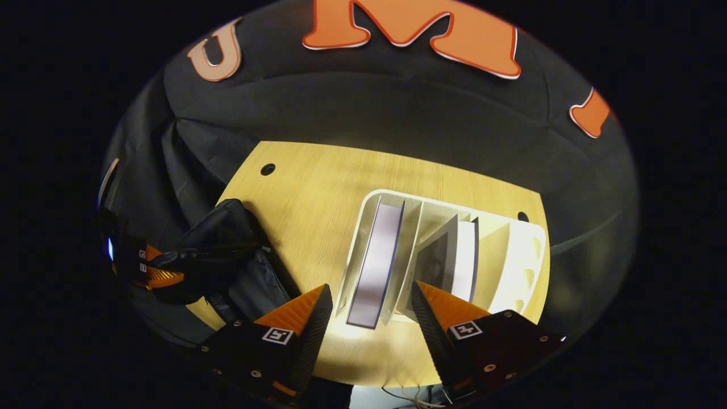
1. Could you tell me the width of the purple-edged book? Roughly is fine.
3 centimeters
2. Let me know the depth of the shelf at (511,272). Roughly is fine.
22 centimeters
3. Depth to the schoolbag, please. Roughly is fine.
34 centimeters
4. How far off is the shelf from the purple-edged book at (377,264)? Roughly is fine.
24 centimeters
